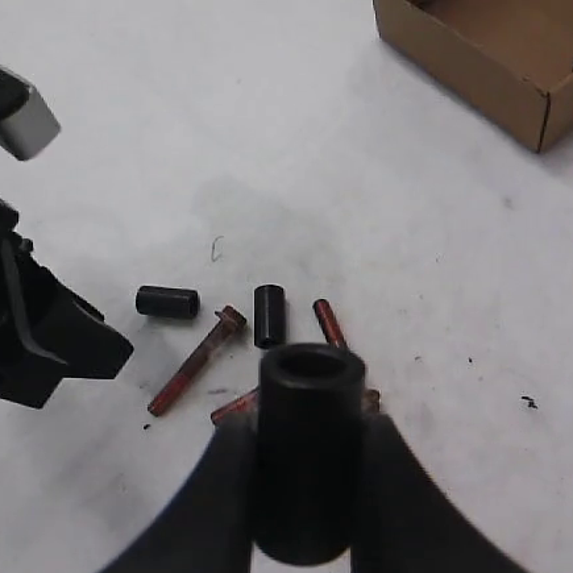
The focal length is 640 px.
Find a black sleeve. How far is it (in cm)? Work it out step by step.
Position in the image: (308, 440)
Edge pixels: (304, 566), (313, 344)
Size in pixels = sqrt((313 - 304)**2 + (566 - 344)**2) = 222 px
Physical size ~ 3.7 cm
Distance = focal length * physical size / size in pixels = 640 * 3.7 / 222 = 10.7 cm
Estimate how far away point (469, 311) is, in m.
0.359
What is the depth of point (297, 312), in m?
0.379
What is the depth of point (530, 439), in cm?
32.5
